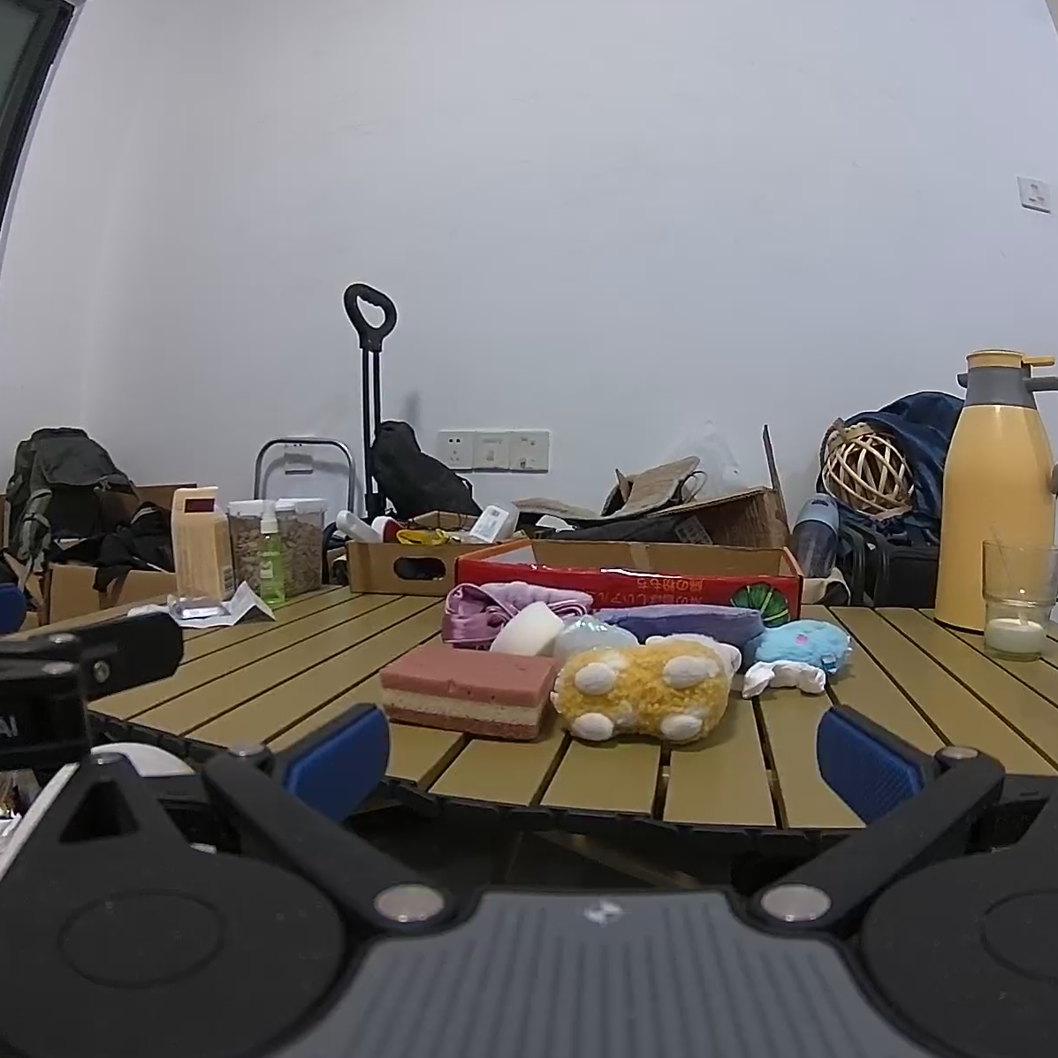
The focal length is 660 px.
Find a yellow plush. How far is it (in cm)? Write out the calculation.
Location: (646, 689)
Edges: (555, 687), (731, 690)
Span in pixels = √((731 - 555)² + (690 - 687)²) = 176 px
Physical span ≈ 10.2 cm
Depth = focal length · physical span / span in pixels = 660 · 10.2 / 176 = 38.2 cm
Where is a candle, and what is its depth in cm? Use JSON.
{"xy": [1017, 597], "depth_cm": 51.8}
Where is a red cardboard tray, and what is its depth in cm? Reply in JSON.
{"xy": [631, 582], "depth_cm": 58.3}
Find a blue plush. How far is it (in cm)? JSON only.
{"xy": [805, 648], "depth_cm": 48.2}
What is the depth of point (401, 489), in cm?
118.9
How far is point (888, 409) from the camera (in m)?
1.169
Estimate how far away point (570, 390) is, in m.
1.365
